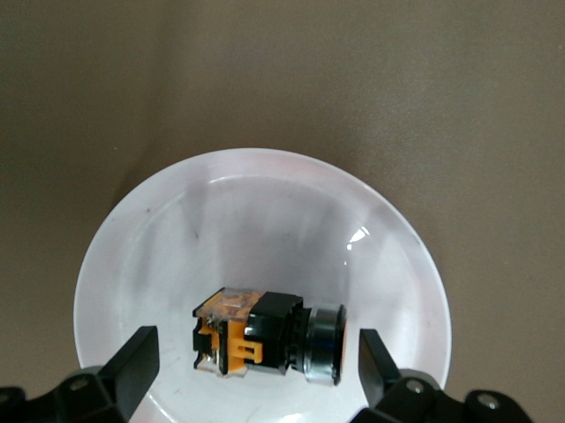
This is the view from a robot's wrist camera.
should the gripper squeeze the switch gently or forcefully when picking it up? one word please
gently
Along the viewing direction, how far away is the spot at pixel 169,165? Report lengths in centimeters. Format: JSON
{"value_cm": 17.7}
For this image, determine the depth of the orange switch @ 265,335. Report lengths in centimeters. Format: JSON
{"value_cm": 14.5}
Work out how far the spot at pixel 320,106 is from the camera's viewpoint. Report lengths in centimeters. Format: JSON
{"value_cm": 16.6}
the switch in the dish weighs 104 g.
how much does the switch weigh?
the switch weighs 104 g.
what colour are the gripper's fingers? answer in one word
black
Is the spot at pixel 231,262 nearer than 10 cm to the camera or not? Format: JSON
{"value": false}
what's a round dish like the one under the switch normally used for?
it's normally used for holding or serving food.
